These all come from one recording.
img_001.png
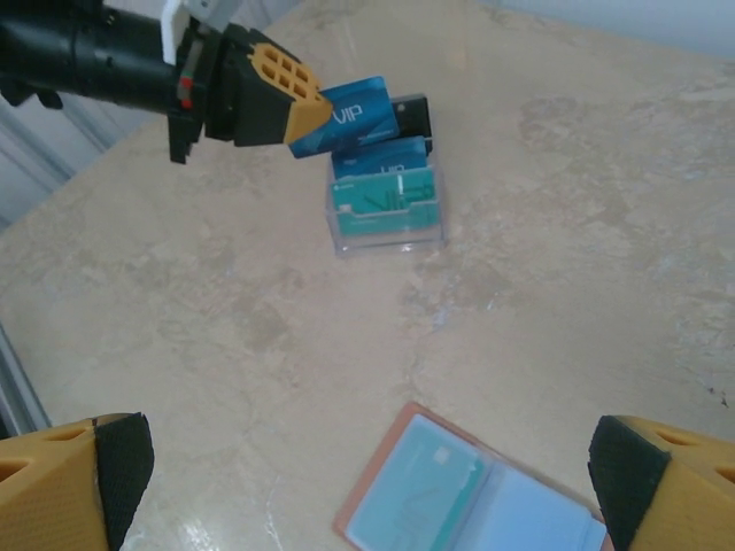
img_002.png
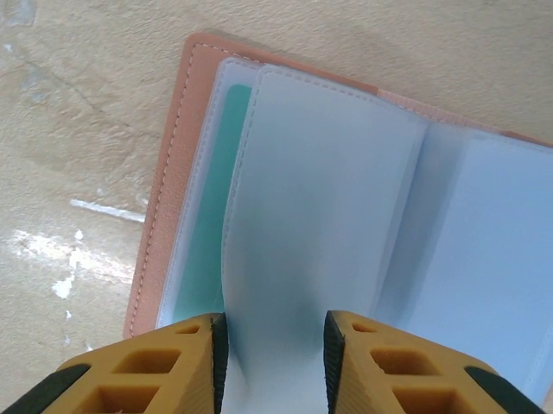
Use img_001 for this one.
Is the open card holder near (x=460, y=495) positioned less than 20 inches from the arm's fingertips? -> Yep
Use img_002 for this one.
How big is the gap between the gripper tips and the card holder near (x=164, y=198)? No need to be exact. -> About 2 inches
